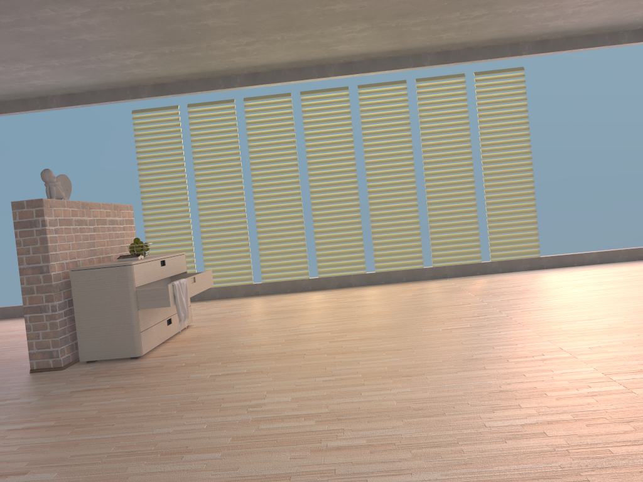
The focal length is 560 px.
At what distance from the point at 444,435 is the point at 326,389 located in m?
0.74

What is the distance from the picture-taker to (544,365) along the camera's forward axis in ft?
8.27

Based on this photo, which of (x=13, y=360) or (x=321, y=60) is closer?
(x=13, y=360)

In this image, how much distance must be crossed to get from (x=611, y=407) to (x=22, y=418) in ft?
7.97

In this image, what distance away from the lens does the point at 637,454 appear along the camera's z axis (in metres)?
1.58

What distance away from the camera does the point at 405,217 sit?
6174mm

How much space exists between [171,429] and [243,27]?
364 centimetres

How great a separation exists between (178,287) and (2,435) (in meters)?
1.51

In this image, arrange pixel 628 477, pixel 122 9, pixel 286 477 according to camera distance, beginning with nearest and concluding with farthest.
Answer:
1. pixel 628 477
2. pixel 286 477
3. pixel 122 9

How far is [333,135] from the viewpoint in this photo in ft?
20.3

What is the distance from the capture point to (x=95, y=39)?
469 cm

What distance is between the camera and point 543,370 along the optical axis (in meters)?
2.45

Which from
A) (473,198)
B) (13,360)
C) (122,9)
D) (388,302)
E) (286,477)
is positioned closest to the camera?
(286,477)

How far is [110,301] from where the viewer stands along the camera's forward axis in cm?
349

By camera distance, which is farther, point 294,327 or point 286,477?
point 294,327

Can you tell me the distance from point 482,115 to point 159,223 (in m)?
3.80

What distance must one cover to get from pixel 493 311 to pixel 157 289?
2.29m

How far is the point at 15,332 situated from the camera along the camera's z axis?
521cm

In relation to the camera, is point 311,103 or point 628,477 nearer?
point 628,477

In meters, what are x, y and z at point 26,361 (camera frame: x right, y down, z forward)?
(-2.02, 0.82, 3.81)

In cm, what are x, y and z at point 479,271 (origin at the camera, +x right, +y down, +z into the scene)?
(174, 33, 612)

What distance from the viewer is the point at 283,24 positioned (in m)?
4.77

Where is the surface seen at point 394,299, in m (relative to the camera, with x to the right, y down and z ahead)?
(0.65, 0.52, 4.96)
